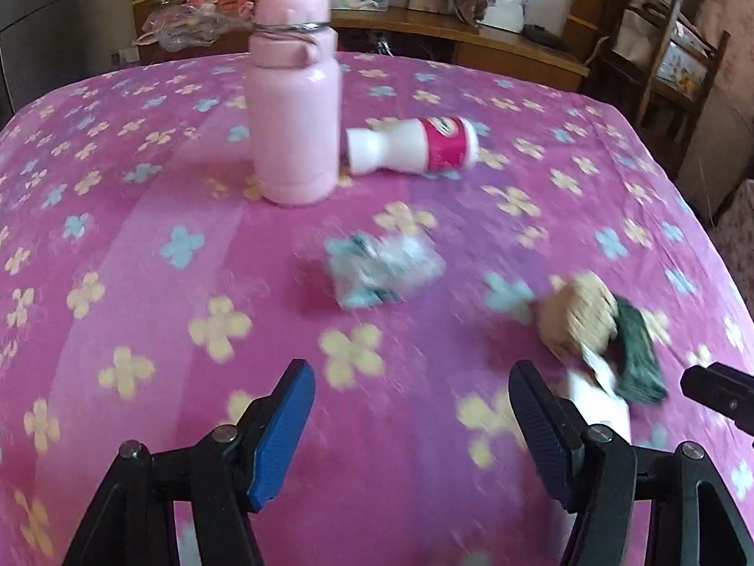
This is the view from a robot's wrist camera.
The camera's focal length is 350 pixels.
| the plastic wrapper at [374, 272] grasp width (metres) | 0.04 |
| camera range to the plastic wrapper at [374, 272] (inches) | 8 |
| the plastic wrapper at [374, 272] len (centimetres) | 6 |
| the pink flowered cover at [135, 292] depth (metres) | 0.18 |
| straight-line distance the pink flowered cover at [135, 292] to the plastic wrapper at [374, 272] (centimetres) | 17 |
